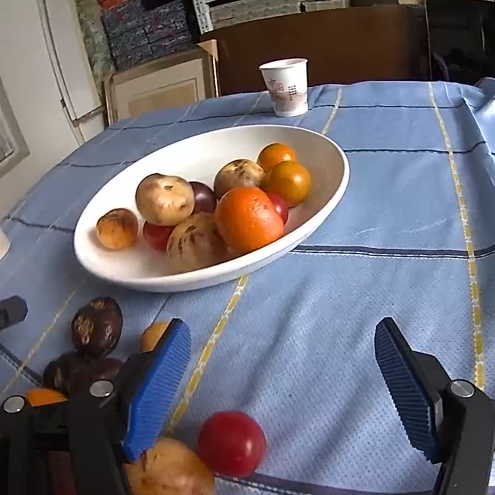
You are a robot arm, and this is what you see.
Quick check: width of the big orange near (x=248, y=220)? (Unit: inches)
about 1.5 in

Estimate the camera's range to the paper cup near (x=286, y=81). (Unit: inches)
about 17.7 in

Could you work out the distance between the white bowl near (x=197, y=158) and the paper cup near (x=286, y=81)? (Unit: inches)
about 7.5 in

